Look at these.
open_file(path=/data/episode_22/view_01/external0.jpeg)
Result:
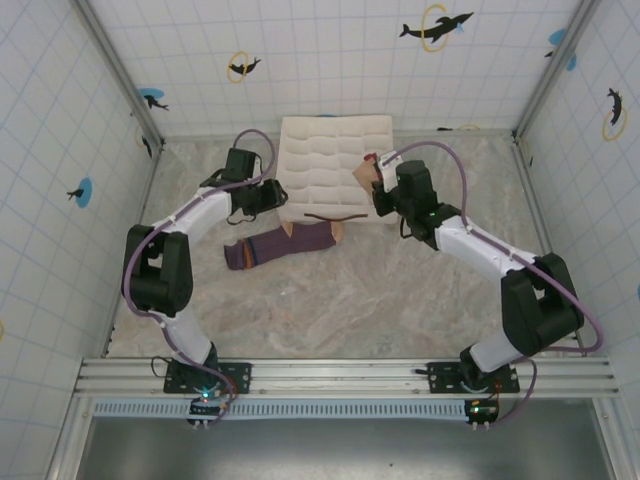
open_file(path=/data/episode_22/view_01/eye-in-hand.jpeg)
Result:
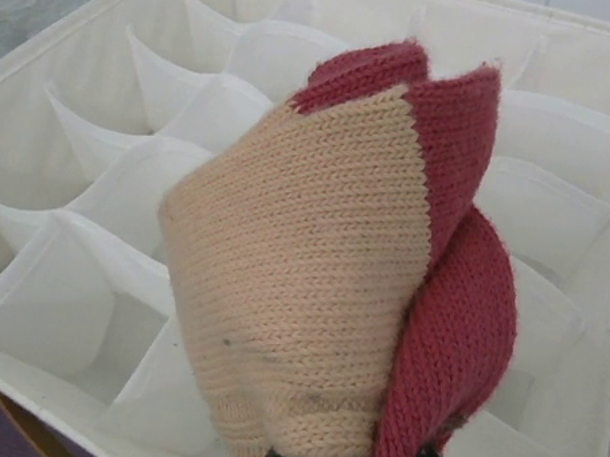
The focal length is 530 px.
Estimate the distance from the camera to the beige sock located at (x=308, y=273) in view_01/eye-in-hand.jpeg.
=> 77 mm
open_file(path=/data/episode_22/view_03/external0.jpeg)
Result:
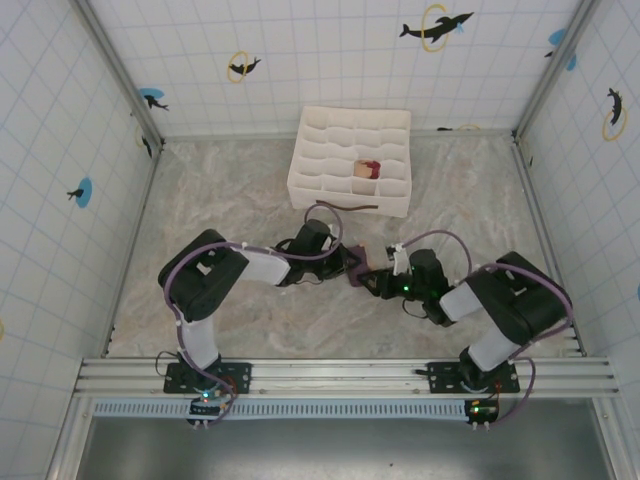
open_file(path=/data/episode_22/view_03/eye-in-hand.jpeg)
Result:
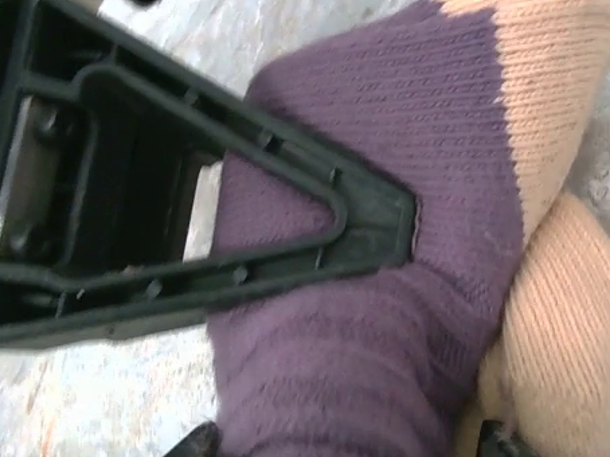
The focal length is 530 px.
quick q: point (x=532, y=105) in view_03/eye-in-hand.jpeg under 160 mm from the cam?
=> Yes
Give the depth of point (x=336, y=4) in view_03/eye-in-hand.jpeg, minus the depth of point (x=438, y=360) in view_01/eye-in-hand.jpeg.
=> 134 mm
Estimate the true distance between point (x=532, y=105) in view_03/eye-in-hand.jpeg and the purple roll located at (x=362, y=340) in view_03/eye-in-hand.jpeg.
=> 48 mm
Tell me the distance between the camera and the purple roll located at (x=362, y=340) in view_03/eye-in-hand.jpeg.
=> 83 mm
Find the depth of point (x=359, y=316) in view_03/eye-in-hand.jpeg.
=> 86 mm
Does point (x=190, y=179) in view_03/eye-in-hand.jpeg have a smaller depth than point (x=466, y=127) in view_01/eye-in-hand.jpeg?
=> No
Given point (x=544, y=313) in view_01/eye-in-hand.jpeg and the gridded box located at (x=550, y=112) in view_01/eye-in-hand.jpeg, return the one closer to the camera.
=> Point (x=544, y=313) in view_01/eye-in-hand.jpeg
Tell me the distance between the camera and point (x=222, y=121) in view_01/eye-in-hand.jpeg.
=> 291 mm
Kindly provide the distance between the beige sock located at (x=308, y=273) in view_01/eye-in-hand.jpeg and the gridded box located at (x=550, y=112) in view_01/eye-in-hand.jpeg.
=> 256 mm
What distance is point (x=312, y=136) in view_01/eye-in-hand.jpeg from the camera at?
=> 78 mm
